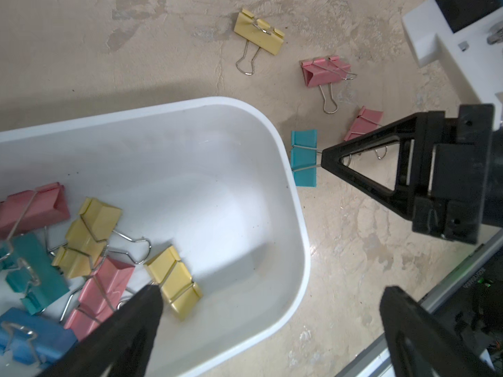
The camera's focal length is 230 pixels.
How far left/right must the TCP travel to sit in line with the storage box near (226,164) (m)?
0.046 left
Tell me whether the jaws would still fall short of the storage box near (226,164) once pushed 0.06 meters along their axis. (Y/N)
Y
